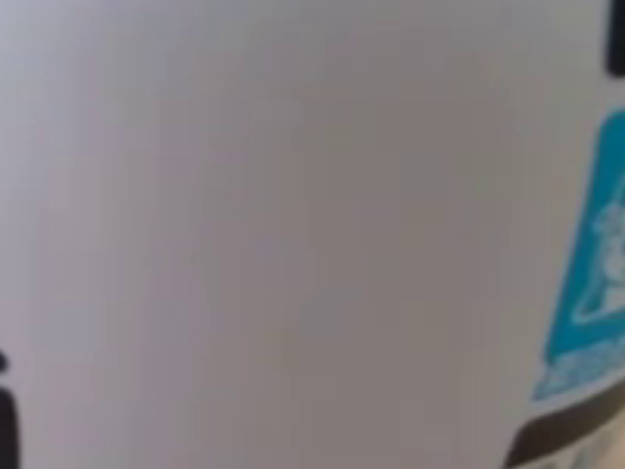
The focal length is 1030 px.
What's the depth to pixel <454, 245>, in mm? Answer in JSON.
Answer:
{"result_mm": 59}
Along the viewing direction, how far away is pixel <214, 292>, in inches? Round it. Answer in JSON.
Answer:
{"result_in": 2}
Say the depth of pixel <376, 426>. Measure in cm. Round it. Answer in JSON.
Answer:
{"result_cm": 6}
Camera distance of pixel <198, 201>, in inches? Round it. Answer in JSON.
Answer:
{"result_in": 2}
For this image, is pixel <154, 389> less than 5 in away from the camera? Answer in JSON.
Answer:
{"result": true}
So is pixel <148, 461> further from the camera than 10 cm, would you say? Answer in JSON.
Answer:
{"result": false}
